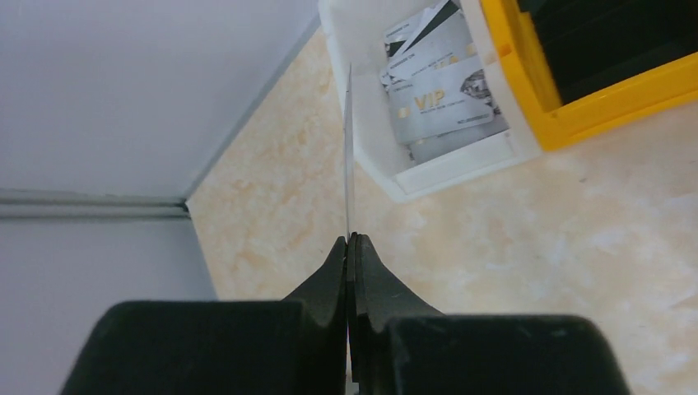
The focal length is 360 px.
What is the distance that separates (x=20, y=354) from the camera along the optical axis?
382 millimetres

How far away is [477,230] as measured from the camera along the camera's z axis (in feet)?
0.96

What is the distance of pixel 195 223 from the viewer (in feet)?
1.86

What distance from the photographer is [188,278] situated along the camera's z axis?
1.846ft

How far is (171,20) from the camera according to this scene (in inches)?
13.89

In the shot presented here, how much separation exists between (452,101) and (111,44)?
0.33 metres

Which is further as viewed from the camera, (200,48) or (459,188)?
(200,48)

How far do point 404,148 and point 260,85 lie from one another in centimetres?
25.0

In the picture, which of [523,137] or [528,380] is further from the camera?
[523,137]

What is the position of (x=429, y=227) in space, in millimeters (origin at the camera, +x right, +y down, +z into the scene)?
(67, 27, 319)

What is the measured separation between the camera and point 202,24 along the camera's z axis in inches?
14.60

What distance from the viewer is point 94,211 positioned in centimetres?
51.0

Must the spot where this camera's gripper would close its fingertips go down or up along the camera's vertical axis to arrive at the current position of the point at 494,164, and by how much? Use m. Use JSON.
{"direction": "up", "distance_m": 0.043}

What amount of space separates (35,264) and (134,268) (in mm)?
110

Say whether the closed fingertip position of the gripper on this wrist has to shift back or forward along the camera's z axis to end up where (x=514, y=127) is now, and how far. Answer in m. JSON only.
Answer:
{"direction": "forward", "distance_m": 0.081}

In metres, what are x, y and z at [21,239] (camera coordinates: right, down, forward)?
(-0.420, 0.052, 0.443)

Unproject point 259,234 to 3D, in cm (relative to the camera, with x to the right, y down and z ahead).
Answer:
(-12.5, 4.9, 46.6)

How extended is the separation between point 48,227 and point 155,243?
135 millimetres

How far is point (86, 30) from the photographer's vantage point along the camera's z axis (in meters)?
0.33

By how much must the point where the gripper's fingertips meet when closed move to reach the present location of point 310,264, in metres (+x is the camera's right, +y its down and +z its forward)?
(-0.051, 0.057, 0.258)

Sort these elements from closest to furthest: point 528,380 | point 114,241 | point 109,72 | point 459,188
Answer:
point 528,380
point 459,188
point 109,72
point 114,241

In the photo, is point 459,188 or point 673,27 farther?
point 459,188

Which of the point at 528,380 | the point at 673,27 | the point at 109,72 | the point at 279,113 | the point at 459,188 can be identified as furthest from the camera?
the point at 279,113

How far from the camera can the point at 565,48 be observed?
252 millimetres

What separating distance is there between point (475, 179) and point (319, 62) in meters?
0.23

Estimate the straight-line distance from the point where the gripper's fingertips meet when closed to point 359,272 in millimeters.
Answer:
45

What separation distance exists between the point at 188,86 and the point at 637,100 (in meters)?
0.43
